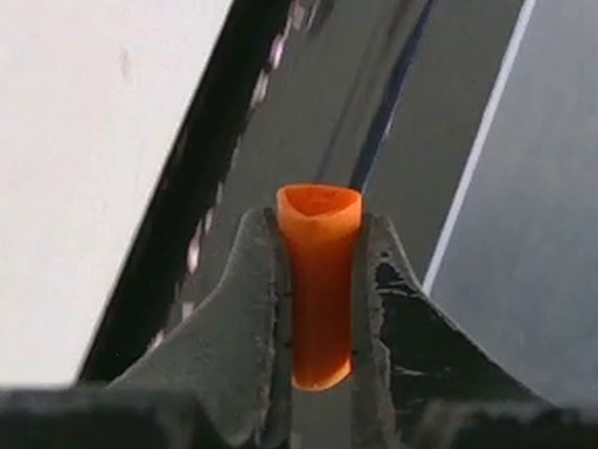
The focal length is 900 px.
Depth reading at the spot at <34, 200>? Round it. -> 0.23 m
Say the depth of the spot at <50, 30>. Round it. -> 0.22 m
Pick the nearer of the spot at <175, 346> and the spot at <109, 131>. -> the spot at <175, 346>
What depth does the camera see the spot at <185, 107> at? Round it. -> 0.26 m
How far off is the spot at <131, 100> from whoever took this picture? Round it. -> 0.24 m
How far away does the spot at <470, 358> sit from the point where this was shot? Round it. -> 0.09 m
